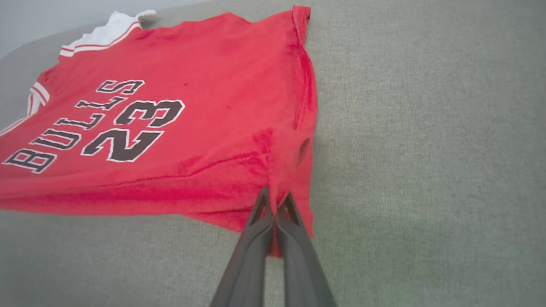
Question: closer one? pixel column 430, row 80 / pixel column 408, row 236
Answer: pixel column 408, row 236

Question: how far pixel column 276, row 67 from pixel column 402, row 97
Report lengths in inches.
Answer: around 5.1 in

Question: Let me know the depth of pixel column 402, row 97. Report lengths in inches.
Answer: around 8.2 in

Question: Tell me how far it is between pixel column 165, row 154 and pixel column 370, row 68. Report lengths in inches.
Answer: around 8.9 in

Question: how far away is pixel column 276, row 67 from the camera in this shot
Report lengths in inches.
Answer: around 9.3 in

